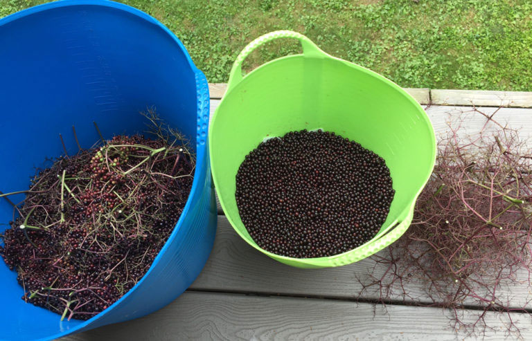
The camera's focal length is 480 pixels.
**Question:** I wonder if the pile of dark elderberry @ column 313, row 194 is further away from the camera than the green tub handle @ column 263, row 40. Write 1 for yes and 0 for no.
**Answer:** 1

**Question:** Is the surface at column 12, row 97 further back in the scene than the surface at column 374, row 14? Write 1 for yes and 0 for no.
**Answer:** 0

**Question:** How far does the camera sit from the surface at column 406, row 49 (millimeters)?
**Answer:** 962 mm.

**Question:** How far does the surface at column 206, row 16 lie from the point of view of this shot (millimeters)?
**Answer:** 1008 mm.

